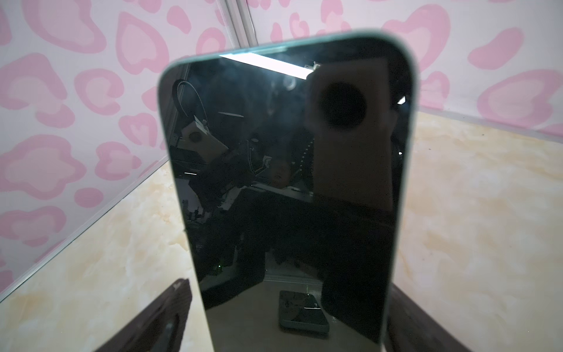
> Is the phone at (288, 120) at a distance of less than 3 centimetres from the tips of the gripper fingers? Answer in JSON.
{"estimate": false}
